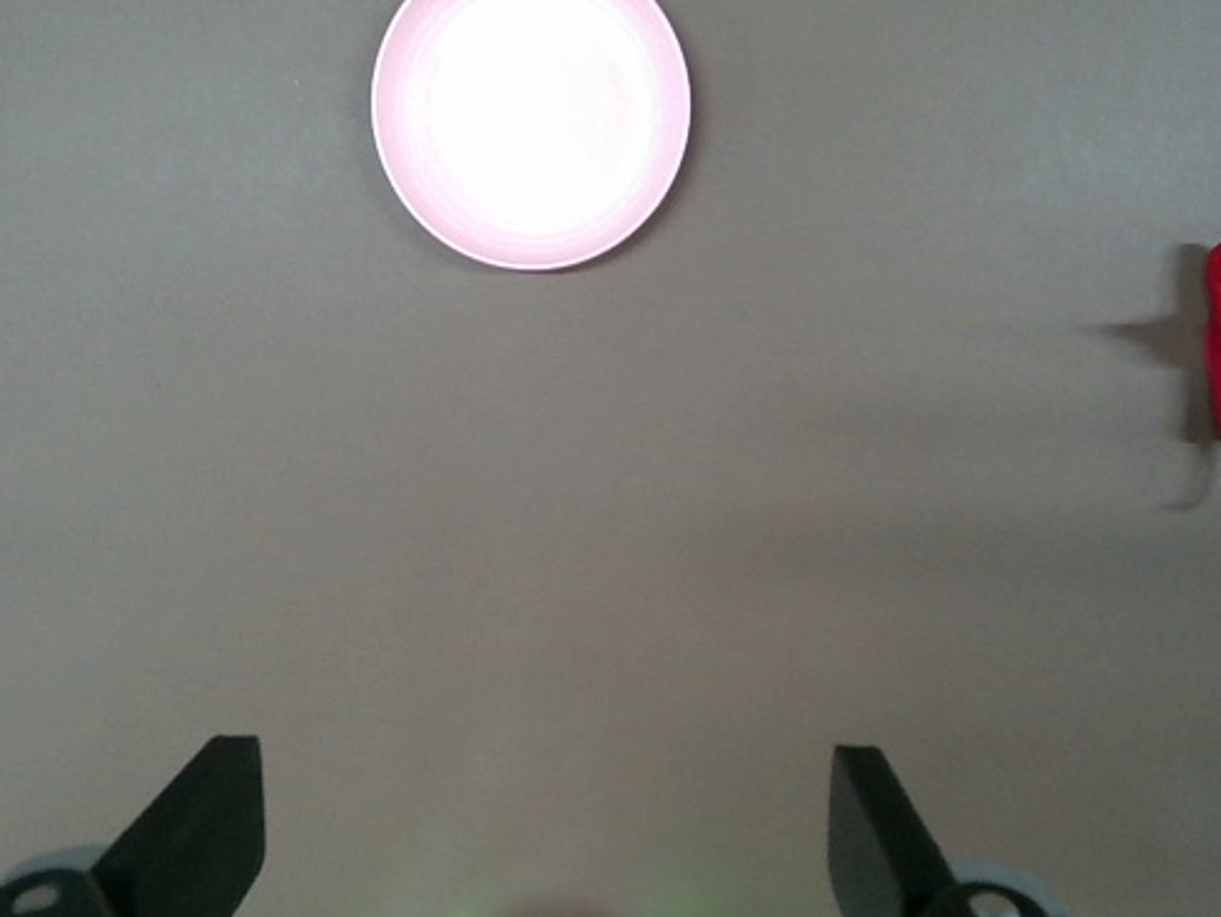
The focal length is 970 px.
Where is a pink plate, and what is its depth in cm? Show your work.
Location: (534, 103)
Edge pixels: (370, 104), (691, 104)
Apparent size = 691 − 370 = 321 px
Real size ≈ 20.0 cm
Depth = focal length × real size ÷ apparent size = 970 × 20.0 ÷ 321 = 60.4 cm
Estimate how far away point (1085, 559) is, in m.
0.67
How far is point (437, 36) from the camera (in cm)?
60.3
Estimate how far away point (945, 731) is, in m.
0.70
